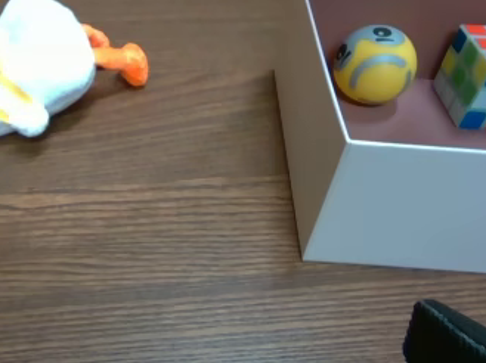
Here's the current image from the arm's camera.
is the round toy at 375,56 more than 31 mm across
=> yes
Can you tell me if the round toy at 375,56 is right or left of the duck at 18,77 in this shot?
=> right
